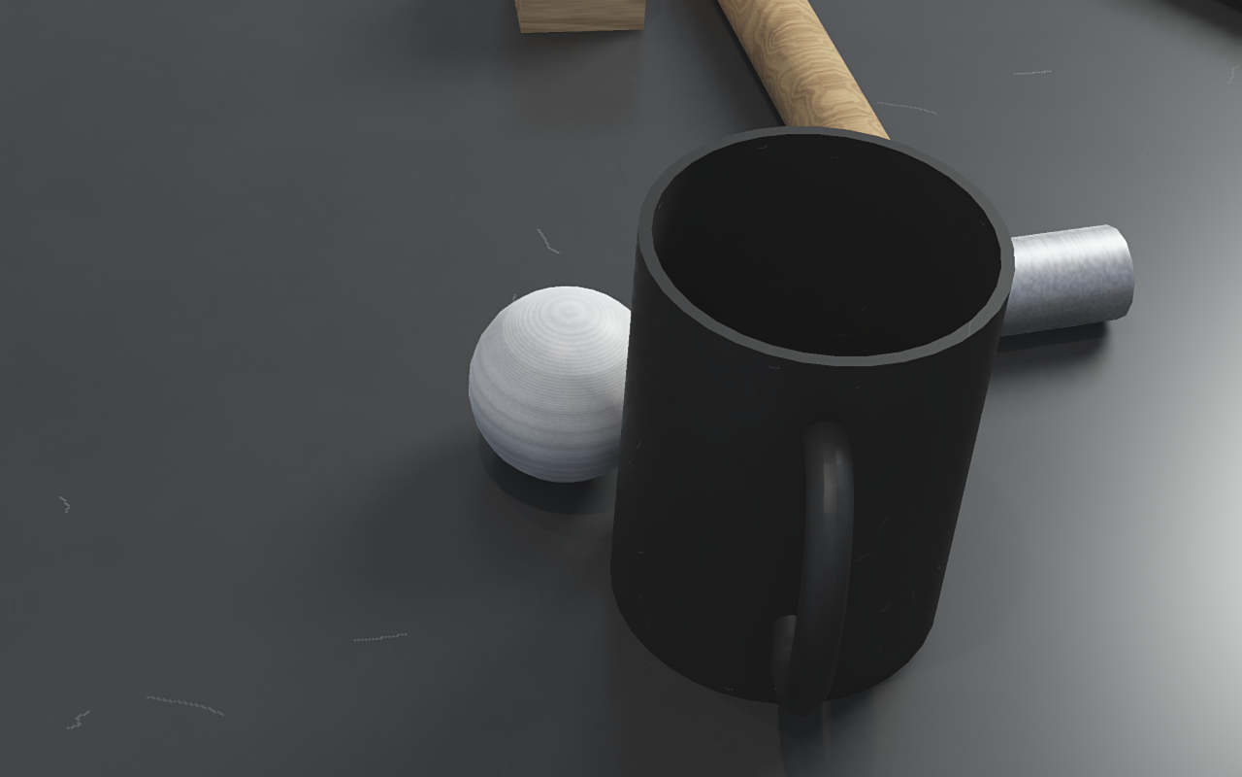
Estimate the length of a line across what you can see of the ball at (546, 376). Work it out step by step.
Actual size: about 4.8 cm
Opposite edges: (539, 478), (554, 287)
Size in pixels = sqrt((554 - 539)^2 + (478 - 287)^2) = 192 px
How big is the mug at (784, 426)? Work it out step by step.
Actual size: about 13.5 cm
Opposite edges: (723, 693), (852, 131)
Size in pixels = sqrt((852 - 723)^2 + (693 - 131)^2) = 577 px
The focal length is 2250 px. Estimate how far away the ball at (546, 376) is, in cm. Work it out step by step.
Distance = focal length * actual size / size in pixels = 2250 * 4.8 / 192 = 56.2 cm
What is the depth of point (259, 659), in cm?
53.3
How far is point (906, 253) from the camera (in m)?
0.530
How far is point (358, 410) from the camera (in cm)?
59.7
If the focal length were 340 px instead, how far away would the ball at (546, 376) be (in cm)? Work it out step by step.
Distance = focal length * actual size / size in pixels = 340 * 4.8 / 192 = 8.5 cm
